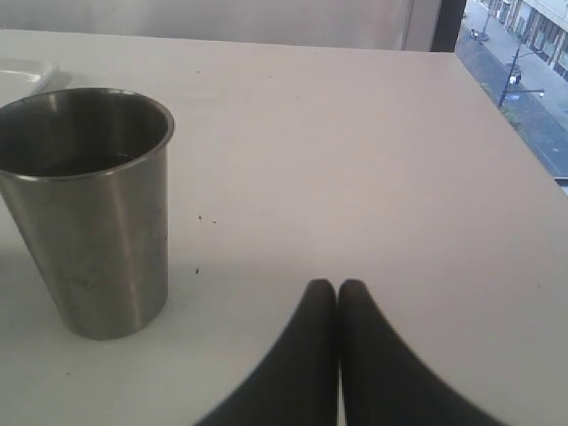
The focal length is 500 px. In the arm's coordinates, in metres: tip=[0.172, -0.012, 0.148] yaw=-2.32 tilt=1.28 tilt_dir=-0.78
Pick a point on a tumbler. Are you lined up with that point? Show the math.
Tumbler: pixel (87, 209)
Where the gripper would land if it went straight down: below the image
Offset right in the image ≈ -0.106 m
Offset up in the image ≈ 0.110 m
Image right, in the arm's axes = (cos(yaw), sin(yaw)) = (cos(-2.32), sin(-2.32)) = (-0.681, -0.732)
Image up, in the arm's axes = (-sin(yaw), cos(yaw)) = (0.732, -0.681)
Move = offset right * image right + offset up * image up = -0.106 * (-0.681, -0.732) + 0.110 * (0.732, -0.681) = (0.153, 0.003) m
Target = tip + move = (0.172, -0.012) + (0.153, 0.003) = (0.325, -0.009) m
Distance to move = sqrt(0.153^2 + 0.003^2) = 0.153 m
Lined up (within 0.02 m)? 0.153 >= 0.02, so no
